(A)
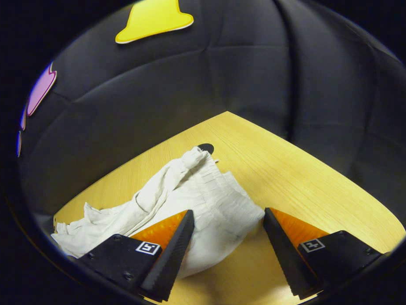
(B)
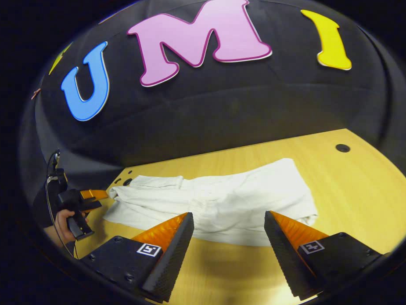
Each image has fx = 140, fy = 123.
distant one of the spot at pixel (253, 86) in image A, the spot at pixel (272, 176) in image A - The spot at pixel (253, 86) in image A.
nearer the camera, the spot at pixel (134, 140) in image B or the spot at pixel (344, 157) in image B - The spot at pixel (344, 157) in image B.
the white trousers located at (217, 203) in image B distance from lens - 299 mm.
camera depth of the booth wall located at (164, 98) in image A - 299 mm.
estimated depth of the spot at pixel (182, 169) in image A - 189 mm.
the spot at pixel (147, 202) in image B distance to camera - 402 mm.
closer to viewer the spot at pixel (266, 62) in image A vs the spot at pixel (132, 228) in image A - The spot at pixel (132, 228) in image A.
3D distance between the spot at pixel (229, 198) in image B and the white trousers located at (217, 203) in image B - 32 mm.
